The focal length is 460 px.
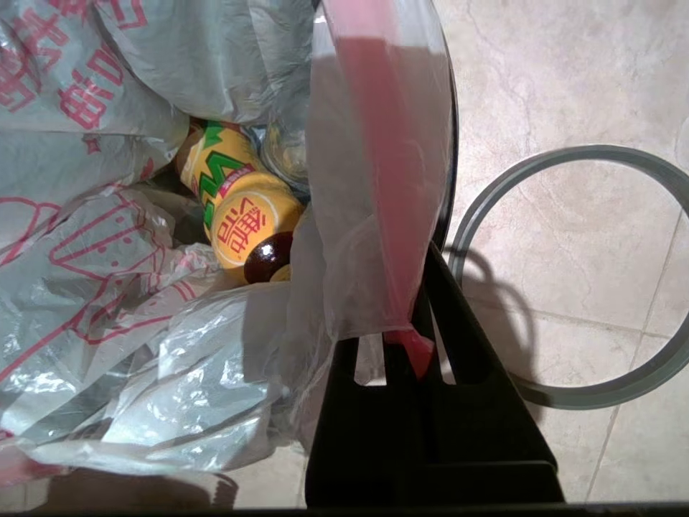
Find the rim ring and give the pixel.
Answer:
(617, 280)

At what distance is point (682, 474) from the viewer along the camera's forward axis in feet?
1.555

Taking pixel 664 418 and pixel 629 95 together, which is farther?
pixel 664 418

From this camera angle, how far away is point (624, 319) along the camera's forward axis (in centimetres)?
44.4

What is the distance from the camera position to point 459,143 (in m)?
0.421

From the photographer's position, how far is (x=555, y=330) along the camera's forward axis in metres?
0.452

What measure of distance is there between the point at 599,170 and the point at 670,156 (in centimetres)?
6.4

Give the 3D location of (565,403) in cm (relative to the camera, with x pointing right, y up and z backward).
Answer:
(22.6, -14.8, -46.5)

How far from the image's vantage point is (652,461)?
47.3 centimetres

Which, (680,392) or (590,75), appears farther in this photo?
(680,392)

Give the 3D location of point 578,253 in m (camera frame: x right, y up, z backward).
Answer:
(0.224, 0.005, -0.434)

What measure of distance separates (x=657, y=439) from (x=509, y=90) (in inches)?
15.27

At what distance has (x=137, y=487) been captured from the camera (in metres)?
0.521

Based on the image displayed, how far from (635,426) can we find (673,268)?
0.554 ft

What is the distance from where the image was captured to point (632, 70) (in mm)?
394

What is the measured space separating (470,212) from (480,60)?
13.4cm

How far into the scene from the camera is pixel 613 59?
39.3 centimetres

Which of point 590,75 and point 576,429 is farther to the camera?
point 576,429
